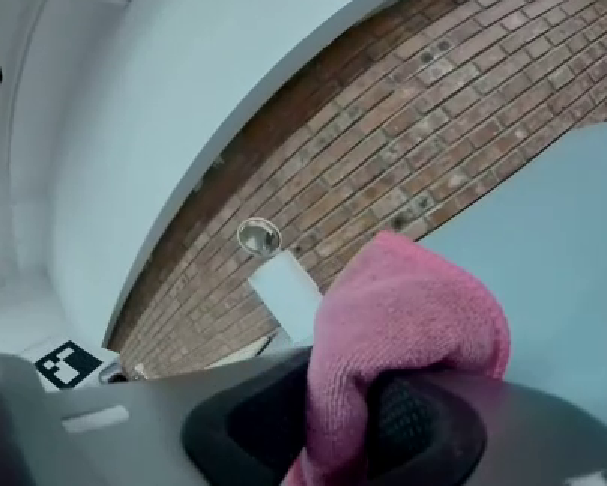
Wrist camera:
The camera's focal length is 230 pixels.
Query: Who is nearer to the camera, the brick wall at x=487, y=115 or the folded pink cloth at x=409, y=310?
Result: The folded pink cloth is the nearer one.
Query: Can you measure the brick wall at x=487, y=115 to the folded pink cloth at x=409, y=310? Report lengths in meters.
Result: About 0.725 meters apart.
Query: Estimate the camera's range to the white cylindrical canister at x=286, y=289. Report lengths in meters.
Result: Estimated at 0.567 meters.
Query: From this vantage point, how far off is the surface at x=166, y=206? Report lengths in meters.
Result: About 0.876 meters.
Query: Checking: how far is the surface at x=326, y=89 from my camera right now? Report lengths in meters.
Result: That's 0.636 meters.
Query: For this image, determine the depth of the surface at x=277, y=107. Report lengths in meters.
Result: Approximately 0.716 meters.
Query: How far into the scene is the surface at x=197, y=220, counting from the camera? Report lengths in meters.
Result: 0.982 meters from the camera.
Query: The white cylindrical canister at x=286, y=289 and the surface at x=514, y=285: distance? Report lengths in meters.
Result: Around 0.475 meters, point to point.
